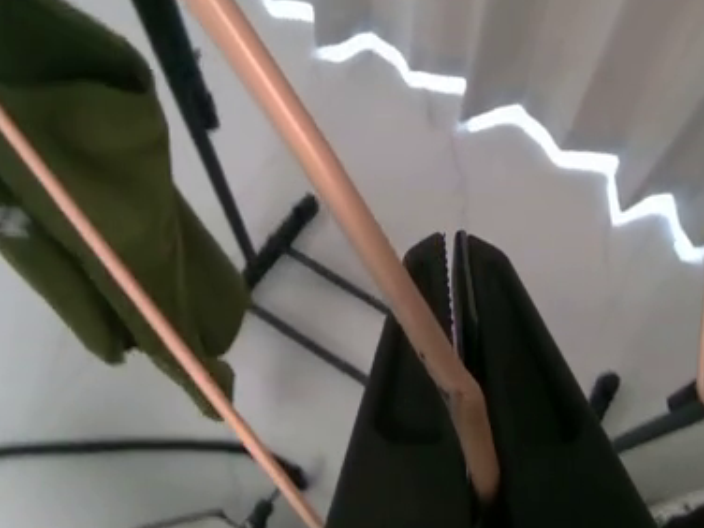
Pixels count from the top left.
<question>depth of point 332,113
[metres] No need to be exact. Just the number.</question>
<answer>1.46</answer>
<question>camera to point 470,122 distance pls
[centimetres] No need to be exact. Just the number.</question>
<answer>143</answer>
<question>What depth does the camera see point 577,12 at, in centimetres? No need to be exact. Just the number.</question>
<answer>108</answer>
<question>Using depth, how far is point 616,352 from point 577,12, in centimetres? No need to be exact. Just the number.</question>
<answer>67</answer>
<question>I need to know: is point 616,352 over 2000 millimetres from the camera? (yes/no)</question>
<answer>no</answer>
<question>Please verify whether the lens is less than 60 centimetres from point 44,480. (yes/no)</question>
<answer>no</answer>
